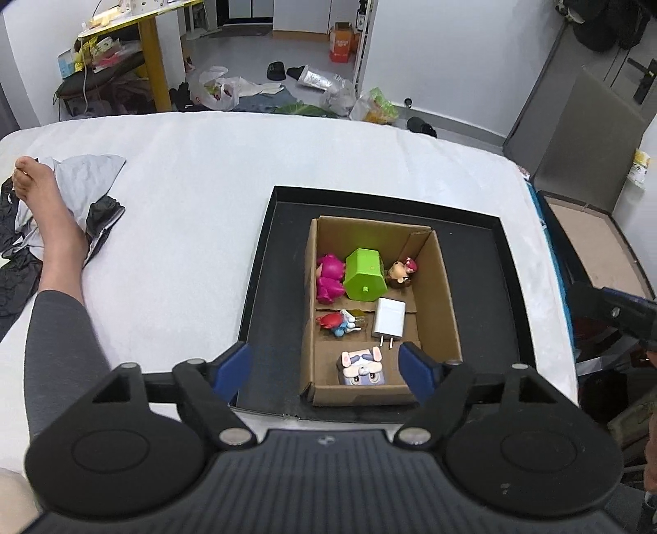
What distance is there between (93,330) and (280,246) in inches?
12.53

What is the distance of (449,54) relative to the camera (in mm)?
1131

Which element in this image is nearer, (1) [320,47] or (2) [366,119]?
(2) [366,119]

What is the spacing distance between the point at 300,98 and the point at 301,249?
4.570 ft

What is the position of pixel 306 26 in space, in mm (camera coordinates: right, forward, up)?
(-156, 1958, 2081)

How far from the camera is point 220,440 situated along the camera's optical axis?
0.056 metres

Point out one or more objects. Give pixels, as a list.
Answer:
- grey legging (58, 353)

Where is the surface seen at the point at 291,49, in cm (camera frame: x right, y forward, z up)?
(-26.5, 191.1, 173.8)

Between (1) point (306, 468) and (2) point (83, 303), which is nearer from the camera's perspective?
(1) point (306, 468)

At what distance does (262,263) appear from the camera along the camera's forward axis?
0.434 metres

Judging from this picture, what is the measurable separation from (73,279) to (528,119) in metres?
1.943

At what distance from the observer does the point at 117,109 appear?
109.9 cm

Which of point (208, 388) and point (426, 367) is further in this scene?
point (426, 367)

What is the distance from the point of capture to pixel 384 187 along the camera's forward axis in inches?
21.72

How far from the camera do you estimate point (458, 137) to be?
1.499 metres

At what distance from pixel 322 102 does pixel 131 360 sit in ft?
4.930

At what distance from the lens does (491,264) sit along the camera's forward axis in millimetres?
486

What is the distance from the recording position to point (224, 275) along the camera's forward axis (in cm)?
42.5
